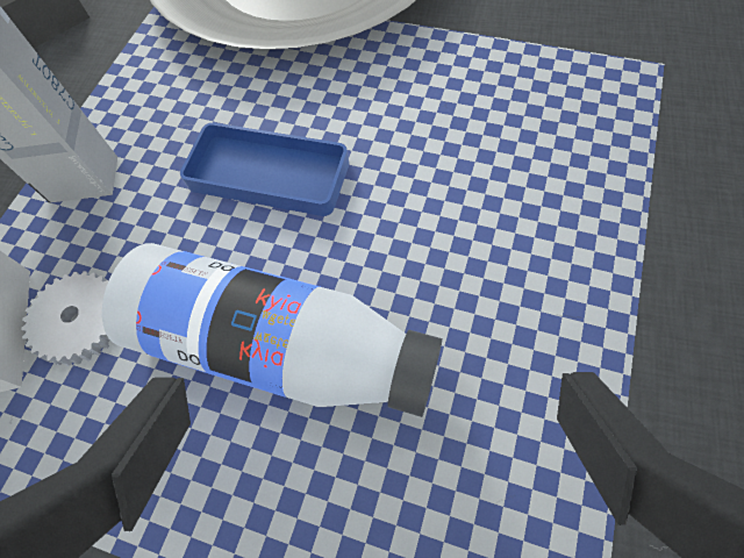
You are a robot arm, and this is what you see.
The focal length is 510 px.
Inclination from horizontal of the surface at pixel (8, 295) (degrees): 90
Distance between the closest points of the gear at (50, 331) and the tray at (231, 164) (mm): 60
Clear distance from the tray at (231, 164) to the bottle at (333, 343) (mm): 45
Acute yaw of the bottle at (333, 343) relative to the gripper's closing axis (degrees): 18
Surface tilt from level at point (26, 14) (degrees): 90
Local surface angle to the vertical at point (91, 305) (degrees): 90
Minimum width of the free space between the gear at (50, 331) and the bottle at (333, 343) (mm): 16
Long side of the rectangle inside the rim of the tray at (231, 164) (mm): 76
